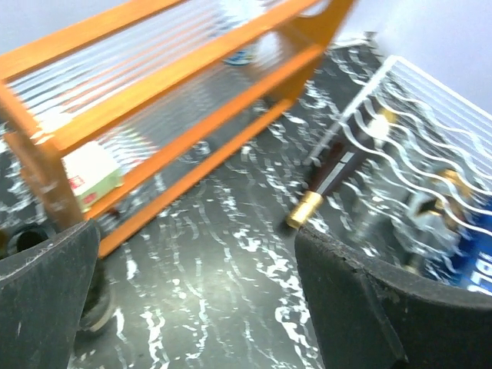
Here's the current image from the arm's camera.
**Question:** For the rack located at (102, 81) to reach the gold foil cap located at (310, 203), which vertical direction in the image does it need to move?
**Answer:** down

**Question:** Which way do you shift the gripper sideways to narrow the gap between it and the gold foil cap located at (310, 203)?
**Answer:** right

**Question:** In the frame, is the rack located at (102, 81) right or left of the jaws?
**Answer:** left

